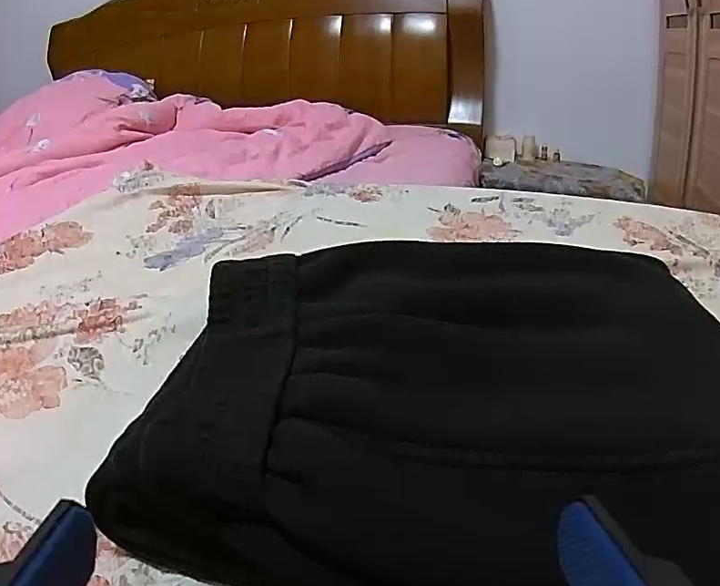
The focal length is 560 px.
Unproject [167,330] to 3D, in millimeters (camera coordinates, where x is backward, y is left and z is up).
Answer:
(-379, 134, -25)

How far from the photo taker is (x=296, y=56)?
5.838 ft

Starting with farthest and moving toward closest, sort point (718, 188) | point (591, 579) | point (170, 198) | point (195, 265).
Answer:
1. point (718, 188)
2. point (170, 198)
3. point (195, 265)
4. point (591, 579)

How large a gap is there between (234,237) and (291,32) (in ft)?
4.867

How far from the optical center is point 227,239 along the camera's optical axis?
547 mm

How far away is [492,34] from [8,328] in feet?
5.855

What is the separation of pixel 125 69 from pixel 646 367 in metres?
2.186

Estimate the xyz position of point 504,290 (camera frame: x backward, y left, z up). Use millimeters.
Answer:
(-300, -79, 2)

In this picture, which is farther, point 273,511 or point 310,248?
point 310,248

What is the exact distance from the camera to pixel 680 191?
1456 mm

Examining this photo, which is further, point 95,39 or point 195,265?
point 95,39

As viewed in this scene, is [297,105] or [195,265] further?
[297,105]

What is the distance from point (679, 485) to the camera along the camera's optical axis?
0.160 m

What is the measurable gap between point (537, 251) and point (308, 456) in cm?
21.9

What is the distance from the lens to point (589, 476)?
170 millimetres

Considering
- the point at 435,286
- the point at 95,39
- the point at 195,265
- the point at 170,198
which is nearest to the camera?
the point at 435,286

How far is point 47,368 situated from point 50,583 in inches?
11.62

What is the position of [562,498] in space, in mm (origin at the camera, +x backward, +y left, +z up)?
(-167, -67, -65)

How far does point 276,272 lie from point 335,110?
4.367ft

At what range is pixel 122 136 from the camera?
4.383ft

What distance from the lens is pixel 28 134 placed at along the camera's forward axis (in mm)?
1423

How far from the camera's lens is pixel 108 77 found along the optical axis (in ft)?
5.807

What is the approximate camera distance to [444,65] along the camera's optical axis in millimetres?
1687
